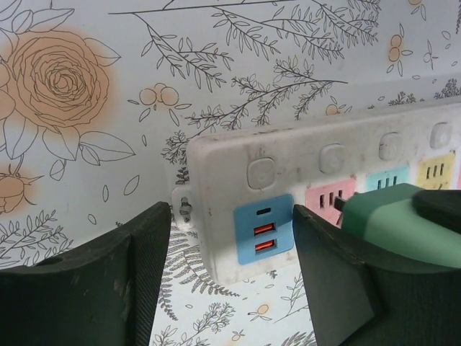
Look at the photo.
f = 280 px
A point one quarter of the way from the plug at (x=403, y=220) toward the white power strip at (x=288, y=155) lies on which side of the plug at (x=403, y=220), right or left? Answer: Left.
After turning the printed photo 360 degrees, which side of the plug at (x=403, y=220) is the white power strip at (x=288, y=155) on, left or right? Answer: Left.
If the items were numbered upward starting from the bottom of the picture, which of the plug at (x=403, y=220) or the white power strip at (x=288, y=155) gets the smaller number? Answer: The plug.
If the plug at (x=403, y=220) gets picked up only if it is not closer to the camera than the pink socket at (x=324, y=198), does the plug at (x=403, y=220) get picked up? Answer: No.
